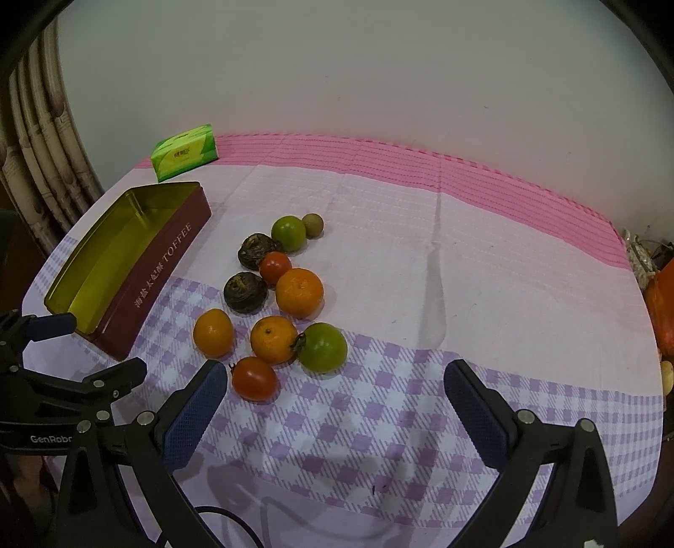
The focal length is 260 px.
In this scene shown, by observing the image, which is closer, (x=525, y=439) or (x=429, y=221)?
(x=525, y=439)

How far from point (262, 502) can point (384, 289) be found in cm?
20.9

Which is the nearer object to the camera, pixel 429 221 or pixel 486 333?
pixel 486 333

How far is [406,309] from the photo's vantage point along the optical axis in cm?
22.6

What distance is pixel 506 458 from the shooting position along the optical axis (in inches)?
2.01

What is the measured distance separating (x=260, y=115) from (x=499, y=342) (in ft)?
1.91

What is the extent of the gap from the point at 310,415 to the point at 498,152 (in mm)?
511

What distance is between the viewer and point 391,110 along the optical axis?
15.19 inches

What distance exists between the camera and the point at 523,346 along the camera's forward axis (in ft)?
0.64

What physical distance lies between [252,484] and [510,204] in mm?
479

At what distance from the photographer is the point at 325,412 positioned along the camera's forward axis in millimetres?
173

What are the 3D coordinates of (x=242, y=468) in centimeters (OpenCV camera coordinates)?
(-6.8, 13.2, 14.4)

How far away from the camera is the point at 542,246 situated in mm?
279

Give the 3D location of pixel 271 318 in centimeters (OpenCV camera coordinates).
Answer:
(-4.9, 2.5, 19.2)

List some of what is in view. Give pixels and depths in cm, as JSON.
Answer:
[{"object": "little brown ball", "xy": [313, 226], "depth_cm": 26.9}, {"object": "checked tablecloth", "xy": [421, 261], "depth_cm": 25.9}, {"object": "green fruit", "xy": [288, 233], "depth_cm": 25.0}, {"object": "green tomato", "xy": [322, 347], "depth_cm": 17.5}, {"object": "small red tomato", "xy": [275, 266], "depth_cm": 22.6}]

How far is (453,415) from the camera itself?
0.524 ft

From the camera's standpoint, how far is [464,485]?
4.91 inches

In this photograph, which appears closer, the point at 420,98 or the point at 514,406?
the point at 514,406
